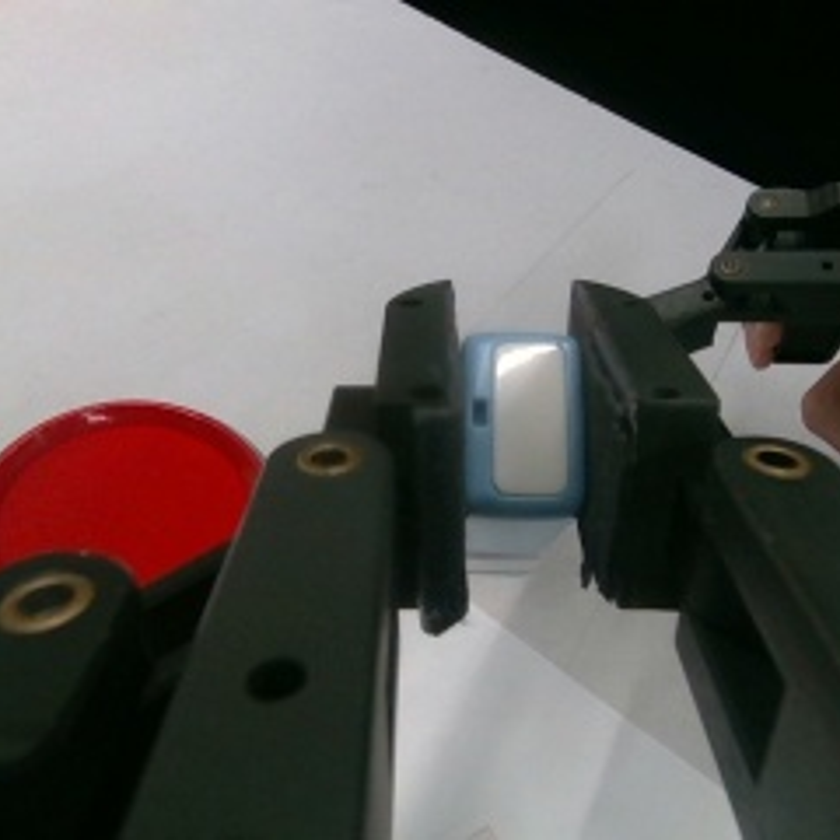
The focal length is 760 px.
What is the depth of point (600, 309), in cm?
10.8
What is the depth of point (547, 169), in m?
0.40
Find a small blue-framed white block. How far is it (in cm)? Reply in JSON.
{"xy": [523, 365], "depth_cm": 10.6}
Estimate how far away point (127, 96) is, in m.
0.34
